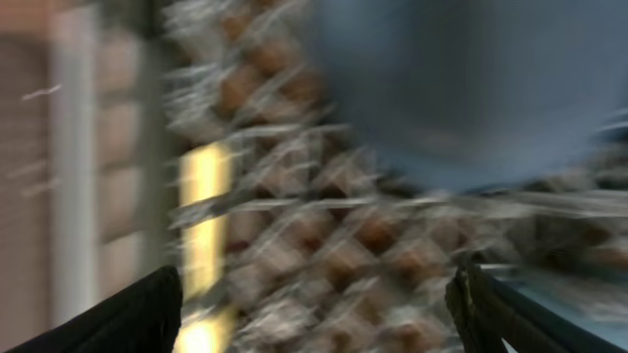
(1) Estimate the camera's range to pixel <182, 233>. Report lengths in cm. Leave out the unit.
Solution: 23.6
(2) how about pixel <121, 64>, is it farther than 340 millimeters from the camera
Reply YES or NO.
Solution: NO
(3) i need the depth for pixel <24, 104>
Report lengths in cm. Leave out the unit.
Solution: 25.3
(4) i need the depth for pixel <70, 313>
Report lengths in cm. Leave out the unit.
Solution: 25.4
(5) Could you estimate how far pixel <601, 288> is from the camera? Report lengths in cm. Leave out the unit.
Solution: 20.0
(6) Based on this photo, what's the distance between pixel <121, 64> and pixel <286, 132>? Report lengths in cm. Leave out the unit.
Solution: 14.6
